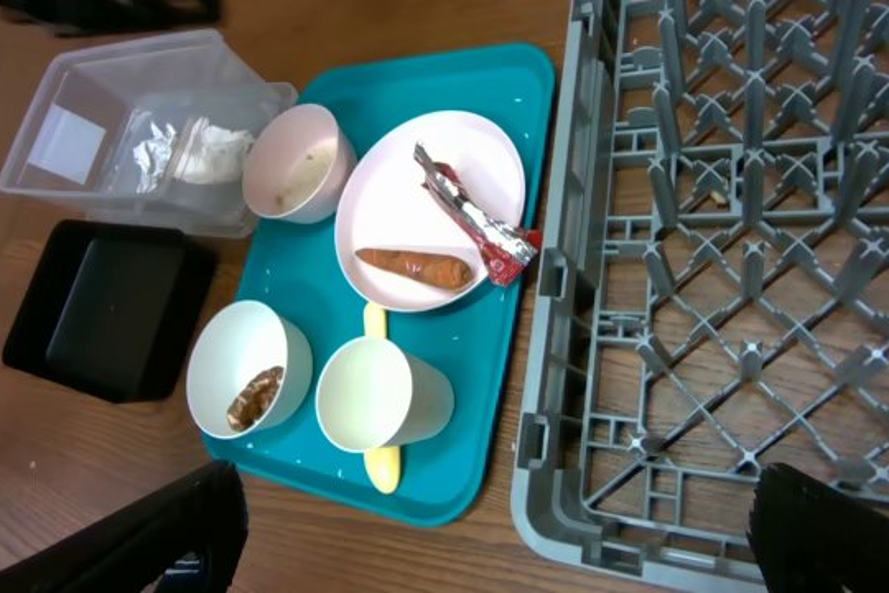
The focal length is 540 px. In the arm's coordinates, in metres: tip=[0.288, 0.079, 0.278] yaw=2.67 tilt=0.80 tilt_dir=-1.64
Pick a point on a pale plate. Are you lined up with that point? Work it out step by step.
Pale plate: pixel (390, 214)
Where the gripper would land if it went straight down: (660, 467)
Offset right in the image ≈ -0.226 m
Offset up in the image ≈ 0.219 m
Image right, in the arm's axes = (cos(yaw), sin(yaw)) = (cos(2.67), sin(2.67)) = (-0.891, 0.454)
Image up, in the arm's axes = (-sin(yaw), cos(yaw)) = (-0.454, -0.891)
Move = offset right * image right + offset up * image up = -0.226 * (-0.891, 0.454) + 0.219 * (-0.454, -0.891) = (0.102, -0.298) m
Goal = tip + move = (0.288, 0.079) + (0.102, -0.298) = (0.390, -0.219) m
Distance to move = sqrt(0.102^2 + (-0.298)^2) = 0.315 m
Lined up (within 0.02 m)? 0.315 >= 0.02, so no
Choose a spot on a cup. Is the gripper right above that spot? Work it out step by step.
Cup: pixel (382, 394)
Where the gripper would land if it went straight down: (660, 467)
Offset right in the image ≈ -0.177 m
Offset up in the image ≈ 0.047 m
Image right, in the arm's axes = (cos(yaw), sin(yaw)) = (cos(2.67), sin(2.67)) = (-0.891, 0.454)
Image up, in the arm's axes = (-sin(yaw), cos(yaw)) = (-0.454, -0.891)
Move = offset right * image right + offset up * image up = -0.177 * (-0.891, 0.454) + 0.047 * (-0.454, -0.891) = (0.136, -0.122) m
Goal = tip + move = (0.288, 0.079) + (0.136, -0.122) = (0.424, -0.043) m
Distance to move = sqrt(0.136^2 + (-0.122)^2) = 0.183 m
Lined up (within 0.02 m)? 0.183 >= 0.02, so no
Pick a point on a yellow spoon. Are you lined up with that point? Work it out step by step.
Yellow spoon: pixel (382, 468)
Where the gripper would land if it went straight down: (660, 467)
Offset right in the image ≈ -0.212 m
Offset up in the image ≈ -0.003 m
Image right, in the arm's axes = (cos(yaw), sin(yaw)) = (cos(2.67), sin(2.67)) = (-0.891, 0.454)
Image up, in the arm's axes = (-sin(yaw), cos(yaw)) = (-0.454, -0.891)
Move = offset right * image right + offset up * image up = -0.212 * (-0.891, 0.454) + (-0.003) * (-0.454, -0.891) = (0.190, -0.094) m
Goal = tip + move = (0.288, 0.079) + (0.190, -0.094) = (0.478, -0.015) m
Distance to move = sqrt(0.190^2 + (-0.094)^2) = 0.212 m
Lined up (within 0.02 m)? 0.212 >= 0.02, so no
